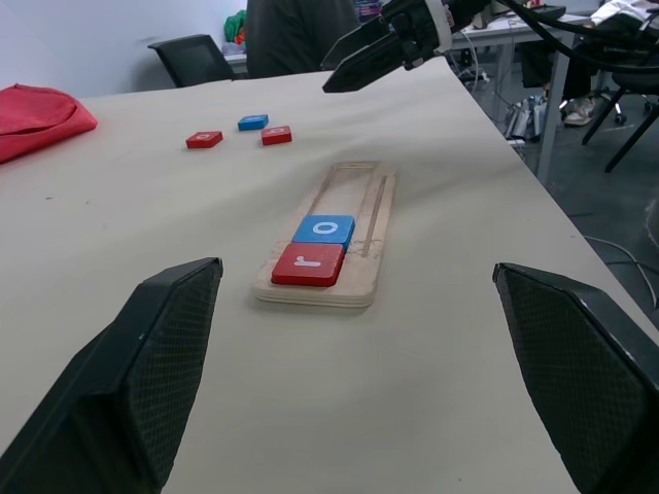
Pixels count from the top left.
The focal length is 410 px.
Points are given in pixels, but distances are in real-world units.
[INFO] line length pixel x=566, y=442 to pixel x=243, y=307: 141 mm
[INFO] lens-to-pixel x=243, y=307 distance: 187 mm
[INFO] depth order pixel x=76, y=372 vs pixel x=195, y=294 - farther: pixel x=195, y=294
[INFO] measured depth of pixel x=144, y=434: 61 mm
[INFO] depth to pixel x=317, y=202: 261 mm
[INFO] far object pixel x=566, y=442 vs pixel x=550, y=148: pixel x=550, y=148
